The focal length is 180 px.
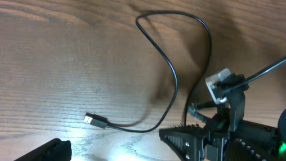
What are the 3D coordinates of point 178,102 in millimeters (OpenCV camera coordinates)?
(69, 44, 356)

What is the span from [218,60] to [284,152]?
0.735 feet

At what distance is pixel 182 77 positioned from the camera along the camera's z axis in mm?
351

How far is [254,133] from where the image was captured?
0.743 ft

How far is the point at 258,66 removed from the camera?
38.9 centimetres

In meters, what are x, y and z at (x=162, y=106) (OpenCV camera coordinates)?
(0.038, 0.049, 0.350)

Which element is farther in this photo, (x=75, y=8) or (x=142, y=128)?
(x=142, y=128)

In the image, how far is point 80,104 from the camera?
12.41 inches

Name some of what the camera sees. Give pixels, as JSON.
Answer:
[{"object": "black USB cable", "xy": [176, 81]}]

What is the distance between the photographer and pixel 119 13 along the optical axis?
0.311 meters

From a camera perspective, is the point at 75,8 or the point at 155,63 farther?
the point at 155,63

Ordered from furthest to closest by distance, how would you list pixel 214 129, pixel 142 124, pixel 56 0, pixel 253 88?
pixel 253 88 → pixel 142 124 → pixel 56 0 → pixel 214 129

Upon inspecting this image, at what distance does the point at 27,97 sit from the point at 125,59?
168 mm

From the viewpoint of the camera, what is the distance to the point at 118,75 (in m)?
0.324

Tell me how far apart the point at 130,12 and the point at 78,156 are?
26.9 centimetres

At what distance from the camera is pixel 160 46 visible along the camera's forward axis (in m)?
0.334

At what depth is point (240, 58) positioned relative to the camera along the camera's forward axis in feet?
1.235

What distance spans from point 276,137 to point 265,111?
235 millimetres
